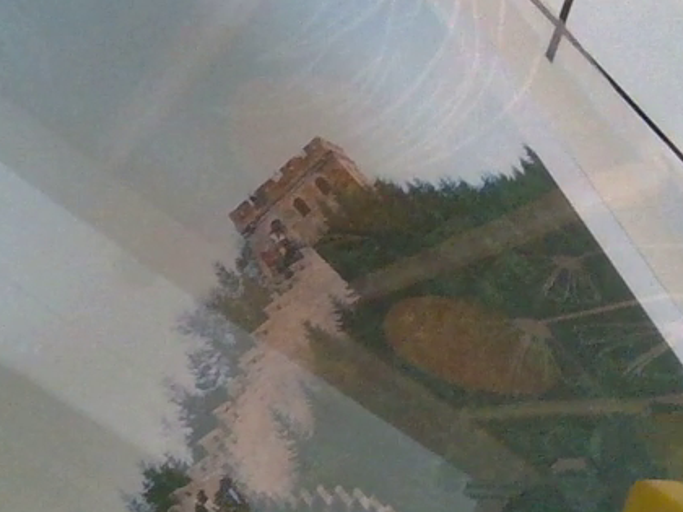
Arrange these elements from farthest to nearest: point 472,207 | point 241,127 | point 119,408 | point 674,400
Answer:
point 674,400
point 472,207
point 241,127
point 119,408

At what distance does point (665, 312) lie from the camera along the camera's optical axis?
24.3cm

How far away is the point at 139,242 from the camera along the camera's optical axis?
0.138m

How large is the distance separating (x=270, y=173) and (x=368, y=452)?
0.073 meters

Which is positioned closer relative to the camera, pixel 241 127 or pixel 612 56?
pixel 241 127

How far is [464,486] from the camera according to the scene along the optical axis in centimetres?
16.8

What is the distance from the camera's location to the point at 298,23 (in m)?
0.182

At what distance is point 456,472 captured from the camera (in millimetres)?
168

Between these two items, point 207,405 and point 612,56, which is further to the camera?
point 612,56

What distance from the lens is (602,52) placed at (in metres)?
0.271

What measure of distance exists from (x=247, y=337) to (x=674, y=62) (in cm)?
25.7

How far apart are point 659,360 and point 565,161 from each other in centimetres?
7.7

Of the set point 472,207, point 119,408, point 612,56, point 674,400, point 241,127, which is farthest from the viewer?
point 612,56

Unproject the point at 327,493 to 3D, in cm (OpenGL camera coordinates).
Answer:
(-0.3, -5.5, -14.6)

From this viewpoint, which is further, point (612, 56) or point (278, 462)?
point (612, 56)

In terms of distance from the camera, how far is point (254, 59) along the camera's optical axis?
6.68 inches

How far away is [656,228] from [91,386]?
219 millimetres

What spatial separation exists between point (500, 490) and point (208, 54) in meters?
0.138

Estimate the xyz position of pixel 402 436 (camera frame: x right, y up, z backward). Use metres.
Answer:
(0.015, -0.045, -0.162)

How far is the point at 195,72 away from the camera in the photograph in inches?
6.23

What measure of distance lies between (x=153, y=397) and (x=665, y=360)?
186 millimetres

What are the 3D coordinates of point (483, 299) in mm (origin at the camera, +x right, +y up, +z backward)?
(41, -13, -191)

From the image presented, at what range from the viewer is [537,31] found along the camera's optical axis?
9.79 inches
